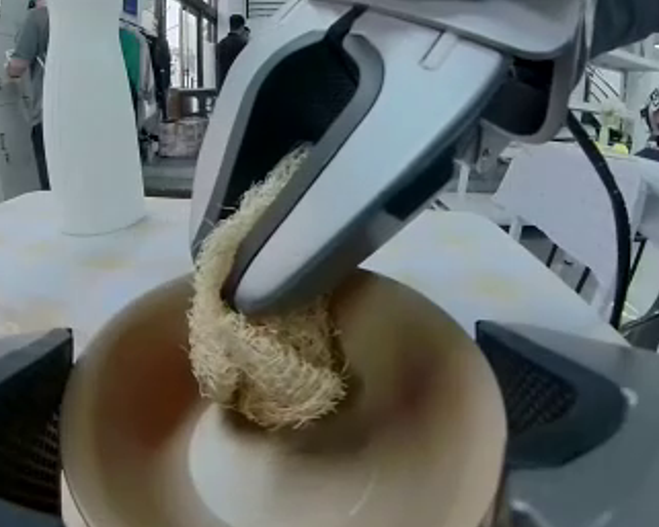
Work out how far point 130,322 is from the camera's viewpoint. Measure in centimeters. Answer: 9.4 cm
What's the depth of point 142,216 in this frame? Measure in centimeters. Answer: 27.9 cm
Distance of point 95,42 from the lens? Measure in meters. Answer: 0.171 m
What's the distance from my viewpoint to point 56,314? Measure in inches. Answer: 5.8 in
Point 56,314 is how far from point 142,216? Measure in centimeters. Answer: 15.7 cm
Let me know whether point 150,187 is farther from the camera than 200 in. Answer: no
